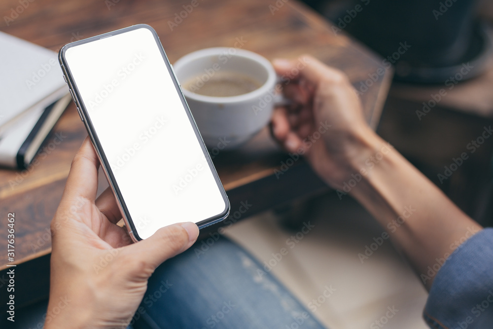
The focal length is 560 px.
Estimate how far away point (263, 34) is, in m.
0.563
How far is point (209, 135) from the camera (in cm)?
43.5
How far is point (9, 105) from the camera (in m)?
0.439
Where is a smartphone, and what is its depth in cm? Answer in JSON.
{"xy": [143, 130], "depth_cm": 39.7}
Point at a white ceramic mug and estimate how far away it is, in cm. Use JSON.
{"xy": [229, 109], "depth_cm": 41.6}
